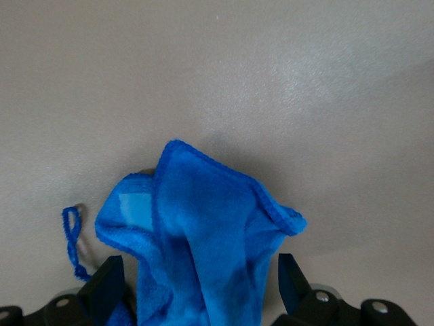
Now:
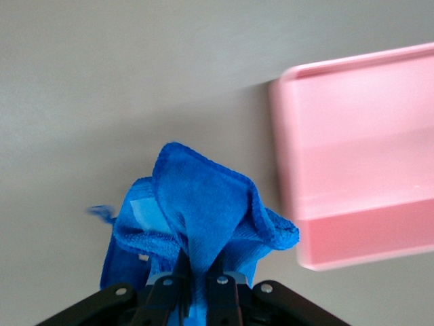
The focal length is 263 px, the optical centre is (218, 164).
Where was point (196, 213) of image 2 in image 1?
moved
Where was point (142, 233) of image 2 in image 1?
moved
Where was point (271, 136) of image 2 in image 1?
out of view
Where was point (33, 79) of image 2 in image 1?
[20, 102]
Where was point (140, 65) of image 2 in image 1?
[231, 35]
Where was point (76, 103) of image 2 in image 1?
[104, 138]
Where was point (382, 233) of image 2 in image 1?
out of view
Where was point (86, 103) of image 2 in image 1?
[123, 135]
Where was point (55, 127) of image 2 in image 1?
[66, 193]
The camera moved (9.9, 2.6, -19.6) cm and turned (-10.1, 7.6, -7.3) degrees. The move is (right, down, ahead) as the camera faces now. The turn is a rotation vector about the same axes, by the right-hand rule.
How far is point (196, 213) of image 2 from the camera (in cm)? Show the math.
In image 1: it moved, so can't triangulate
Depth ~ 13.7 cm
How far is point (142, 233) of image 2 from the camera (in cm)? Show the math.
In image 1: it moved, so can't triangulate
Depth ~ 15.9 cm
